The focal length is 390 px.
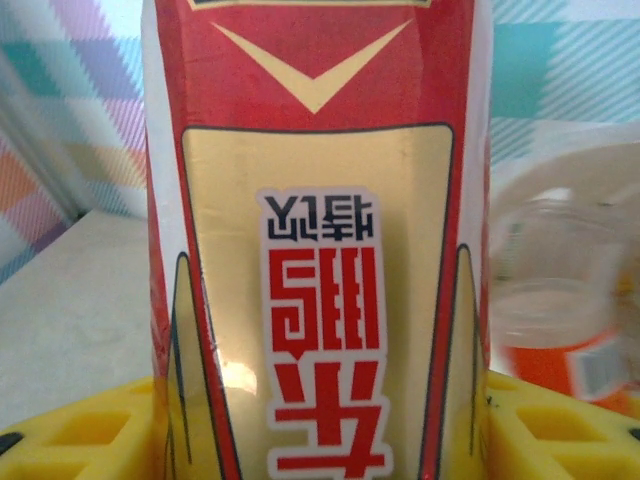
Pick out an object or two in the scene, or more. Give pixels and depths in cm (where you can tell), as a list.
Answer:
- red-labelled bottle [317,251]: 5.9 cm
- blurred clear orange-labelled bottle [560,340]

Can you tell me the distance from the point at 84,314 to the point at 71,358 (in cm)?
8.1

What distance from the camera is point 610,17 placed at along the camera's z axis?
31.2 cm

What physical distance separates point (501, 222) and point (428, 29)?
220 mm

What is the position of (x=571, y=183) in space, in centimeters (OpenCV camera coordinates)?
(17.8, -4.0, 27.1)

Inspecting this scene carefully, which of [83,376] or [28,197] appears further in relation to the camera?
[28,197]

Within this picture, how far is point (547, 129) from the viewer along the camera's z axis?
0.39m

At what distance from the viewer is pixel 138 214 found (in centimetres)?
79.7

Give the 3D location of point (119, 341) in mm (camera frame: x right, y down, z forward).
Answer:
(-289, 148, 576)

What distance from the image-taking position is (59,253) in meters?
0.75

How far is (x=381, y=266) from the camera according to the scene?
2.37 inches

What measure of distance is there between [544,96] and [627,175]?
0.444ft

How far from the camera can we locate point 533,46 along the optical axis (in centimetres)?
34.4

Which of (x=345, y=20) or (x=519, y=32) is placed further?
(x=519, y=32)

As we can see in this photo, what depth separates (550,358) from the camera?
0.17 metres

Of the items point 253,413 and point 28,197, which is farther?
point 28,197

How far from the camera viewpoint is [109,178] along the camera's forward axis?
75.4cm

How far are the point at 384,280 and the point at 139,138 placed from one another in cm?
67.6
